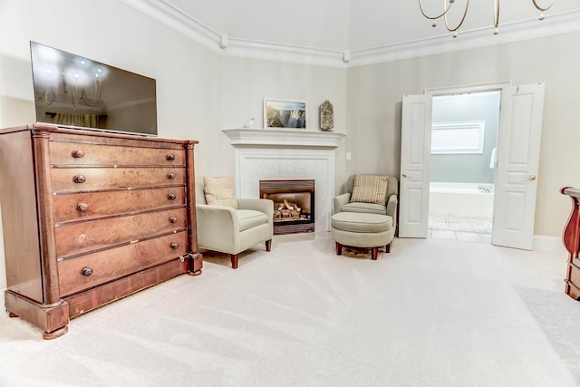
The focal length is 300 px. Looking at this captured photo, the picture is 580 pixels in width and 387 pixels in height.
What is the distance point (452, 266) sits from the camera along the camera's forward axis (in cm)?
310

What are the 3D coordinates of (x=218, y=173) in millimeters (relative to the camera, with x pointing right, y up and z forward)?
(-985, 276, 4105)

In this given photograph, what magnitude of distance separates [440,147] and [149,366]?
281 inches

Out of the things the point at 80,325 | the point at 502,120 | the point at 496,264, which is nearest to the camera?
the point at 80,325

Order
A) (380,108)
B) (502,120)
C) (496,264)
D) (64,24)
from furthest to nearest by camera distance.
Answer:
(380,108)
(502,120)
(496,264)
(64,24)

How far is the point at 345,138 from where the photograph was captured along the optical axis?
4840mm

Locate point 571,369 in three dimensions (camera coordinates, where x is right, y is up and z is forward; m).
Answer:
(1.44, -0.90, 1.52)

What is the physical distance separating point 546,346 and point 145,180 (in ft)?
9.60

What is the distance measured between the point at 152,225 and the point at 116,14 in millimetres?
2009

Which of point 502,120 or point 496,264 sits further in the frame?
point 502,120

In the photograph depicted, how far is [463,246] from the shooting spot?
12.7 ft

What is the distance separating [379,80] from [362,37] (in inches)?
26.0

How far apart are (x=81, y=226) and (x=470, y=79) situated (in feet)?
15.3

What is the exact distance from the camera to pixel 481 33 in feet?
12.7

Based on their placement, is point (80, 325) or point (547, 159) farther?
point (547, 159)

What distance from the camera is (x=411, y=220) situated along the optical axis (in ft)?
14.2

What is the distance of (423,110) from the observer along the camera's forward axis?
415cm

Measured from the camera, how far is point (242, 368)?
1.54m

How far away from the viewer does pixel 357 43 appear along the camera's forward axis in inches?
177

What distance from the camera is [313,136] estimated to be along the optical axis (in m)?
4.41

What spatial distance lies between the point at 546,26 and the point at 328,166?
3152 mm

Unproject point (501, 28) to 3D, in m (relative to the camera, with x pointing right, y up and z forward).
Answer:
(2.68, 2.09, 3.75)

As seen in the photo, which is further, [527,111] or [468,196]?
[468,196]
